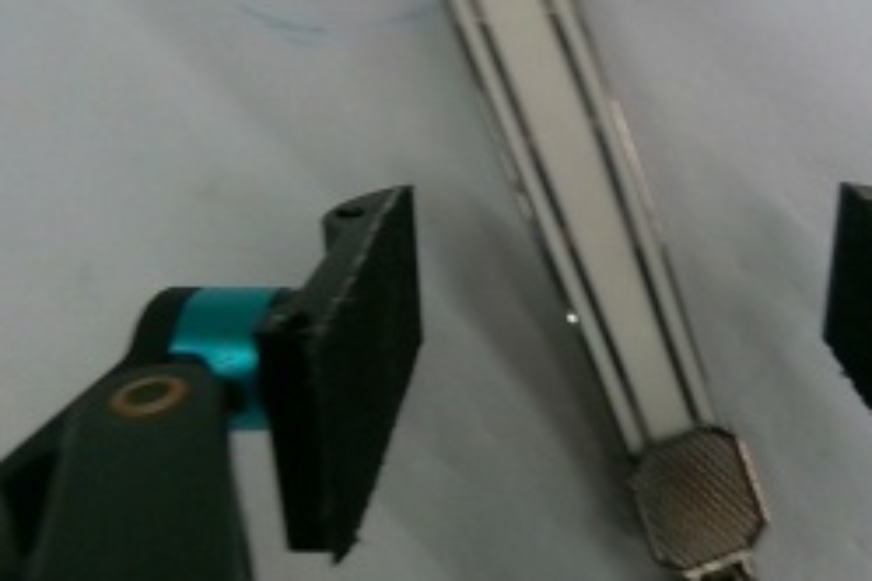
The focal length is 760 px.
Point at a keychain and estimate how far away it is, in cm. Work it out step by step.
Location: (555, 113)
Edges: (569, 318), (670, 280)
Size in pixels = √((670 - 569)² + (318 - 280)²) = 108 px
True size ≈ 1.5 cm
Depth = focal length × true size / size in pixels = 760 × 1.5 / 108 = 10.6 cm
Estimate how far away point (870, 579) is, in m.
0.11
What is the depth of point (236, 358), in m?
0.07
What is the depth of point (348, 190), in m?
0.12
